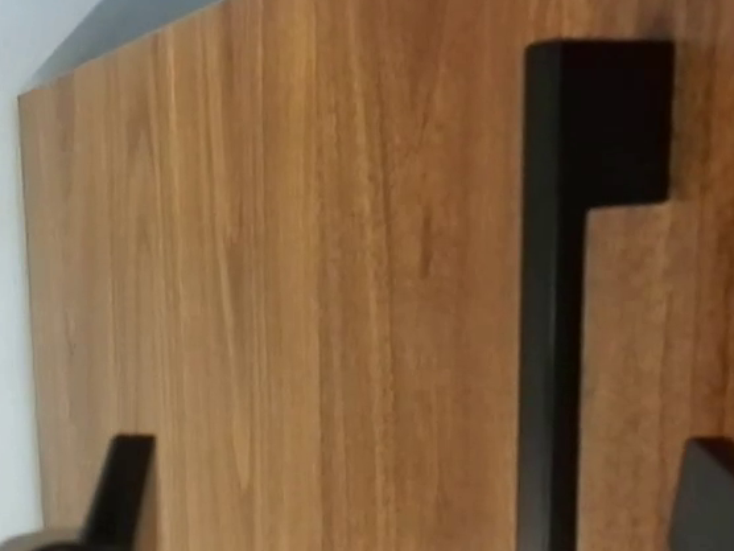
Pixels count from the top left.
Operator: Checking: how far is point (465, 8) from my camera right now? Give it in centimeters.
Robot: Its depth is about 28.5 cm.
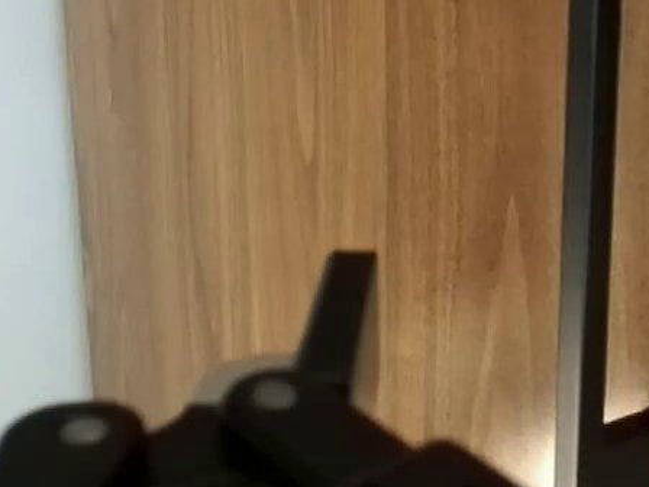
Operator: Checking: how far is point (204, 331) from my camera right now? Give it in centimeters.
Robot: Its depth is about 62.2 cm.
